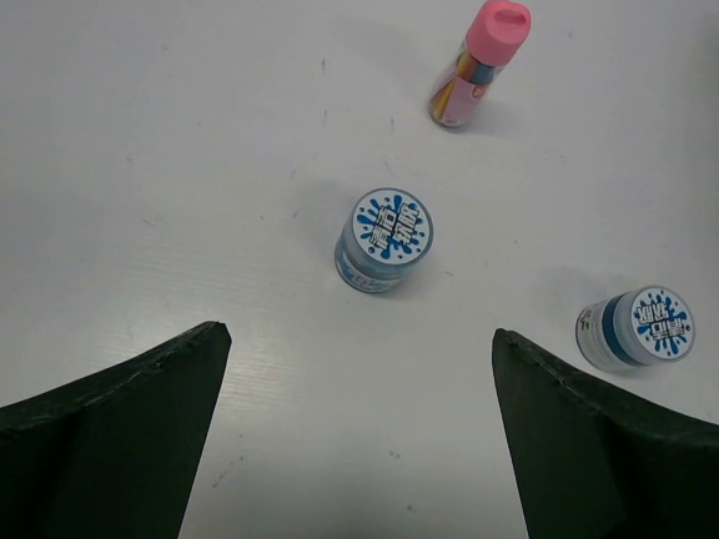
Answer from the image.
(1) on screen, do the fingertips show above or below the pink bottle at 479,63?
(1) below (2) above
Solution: (1)
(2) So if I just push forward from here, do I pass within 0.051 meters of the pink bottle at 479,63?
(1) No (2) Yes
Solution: (1)
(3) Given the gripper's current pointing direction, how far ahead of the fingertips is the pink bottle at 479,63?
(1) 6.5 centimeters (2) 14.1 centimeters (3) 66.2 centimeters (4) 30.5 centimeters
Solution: (4)
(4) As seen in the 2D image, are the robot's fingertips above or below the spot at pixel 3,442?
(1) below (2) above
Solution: (2)
